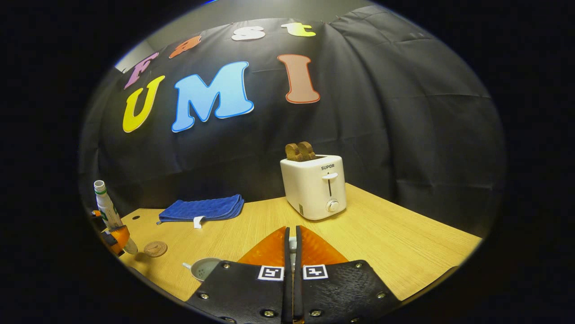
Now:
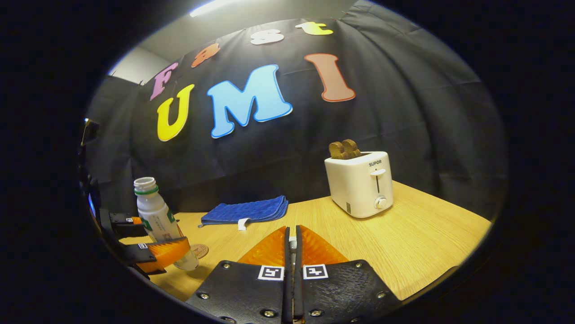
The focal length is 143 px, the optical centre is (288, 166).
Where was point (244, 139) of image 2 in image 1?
[203, 135]
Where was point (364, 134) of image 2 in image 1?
[323, 137]
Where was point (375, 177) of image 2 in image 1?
[327, 181]
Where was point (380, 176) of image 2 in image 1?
[332, 179]
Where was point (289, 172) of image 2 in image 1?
[244, 171]
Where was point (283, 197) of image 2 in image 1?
[238, 196]
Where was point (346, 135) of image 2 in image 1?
[304, 137]
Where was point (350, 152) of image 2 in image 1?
[305, 154]
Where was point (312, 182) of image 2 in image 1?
[267, 182]
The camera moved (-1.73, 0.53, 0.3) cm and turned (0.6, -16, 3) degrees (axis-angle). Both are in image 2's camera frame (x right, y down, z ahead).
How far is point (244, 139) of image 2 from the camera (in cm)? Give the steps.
Same point in image 1: (203, 135)
Lens distortion: too large to triangulate
Estimated depth ≈ 51.5 cm
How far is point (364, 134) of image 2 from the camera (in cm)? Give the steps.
Same point in image 1: (323, 137)
Lens distortion: too large to triangulate
Estimated depth ≈ 50.7 cm
